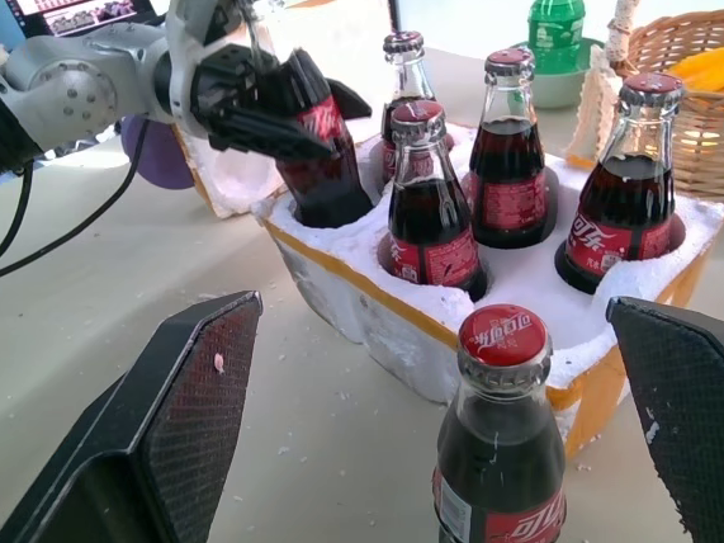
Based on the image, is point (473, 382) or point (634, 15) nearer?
point (473, 382)

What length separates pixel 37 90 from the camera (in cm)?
30.2

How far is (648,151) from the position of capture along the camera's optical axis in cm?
24.3

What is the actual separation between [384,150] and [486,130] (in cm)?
9.5

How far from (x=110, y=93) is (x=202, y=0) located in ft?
0.315

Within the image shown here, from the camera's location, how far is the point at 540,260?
31.1 cm

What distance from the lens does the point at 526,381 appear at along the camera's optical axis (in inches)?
5.94

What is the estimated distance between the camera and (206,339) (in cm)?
7.5

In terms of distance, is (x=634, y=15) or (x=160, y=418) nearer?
(x=160, y=418)

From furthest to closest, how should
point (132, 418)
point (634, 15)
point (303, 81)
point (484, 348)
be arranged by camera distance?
point (634, 15), point (303, 81), point (484, 348), point (132, 418)

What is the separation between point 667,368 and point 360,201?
281mm

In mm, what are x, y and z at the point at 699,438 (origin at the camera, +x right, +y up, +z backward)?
(49, -24, -71)

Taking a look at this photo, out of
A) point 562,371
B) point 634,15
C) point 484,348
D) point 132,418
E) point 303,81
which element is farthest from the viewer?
point 634,15

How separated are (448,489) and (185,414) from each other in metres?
0.149

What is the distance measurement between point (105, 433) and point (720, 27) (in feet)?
2.099

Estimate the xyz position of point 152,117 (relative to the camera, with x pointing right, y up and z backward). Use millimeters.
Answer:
(-148, 109, -355)

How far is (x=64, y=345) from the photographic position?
450 mm

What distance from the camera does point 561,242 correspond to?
0.313m

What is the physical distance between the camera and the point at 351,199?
1.125 feet

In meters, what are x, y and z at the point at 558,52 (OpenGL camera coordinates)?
(0.243, 0.270, -0.621)

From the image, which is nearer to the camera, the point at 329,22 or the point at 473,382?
the point at 473,382

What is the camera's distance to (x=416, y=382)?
319 mm

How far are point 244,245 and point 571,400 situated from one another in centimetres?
38.9
